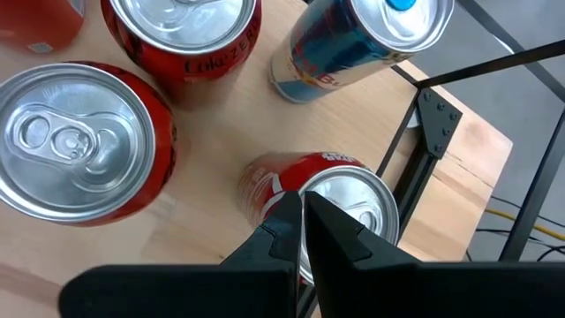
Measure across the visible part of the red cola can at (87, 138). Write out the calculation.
True span ≈ 5.8 cm
Edge pixels: (87, 62), (87, 225)
Span in pixels = 225 - 62 = 163 px
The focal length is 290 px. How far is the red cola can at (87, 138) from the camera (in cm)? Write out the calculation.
Depth = focal length · true span / span in pixels = 290 · 5.8 / 163 = 10.3 cm
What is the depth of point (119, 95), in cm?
10.2
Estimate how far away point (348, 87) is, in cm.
25.8
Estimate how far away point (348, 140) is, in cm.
25.9
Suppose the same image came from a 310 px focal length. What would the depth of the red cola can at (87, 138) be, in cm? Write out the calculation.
Depth = focal length · true span / span in pixels = 310 · 5.8 / 163 = 11.0 cm
